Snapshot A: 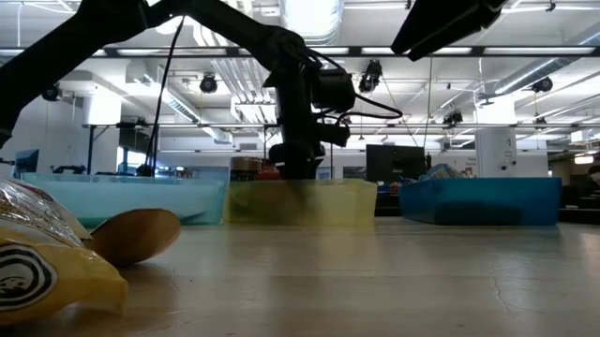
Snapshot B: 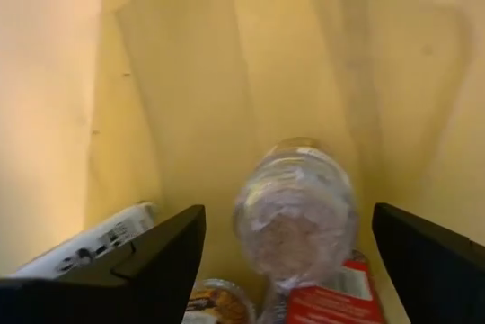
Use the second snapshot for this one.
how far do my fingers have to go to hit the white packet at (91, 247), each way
In the end effector's own frame, reaching the white packet at (91, 247) takes a move of 7.3 centimetres left, 0.9 centimetres down and 0.8 centimetres back.
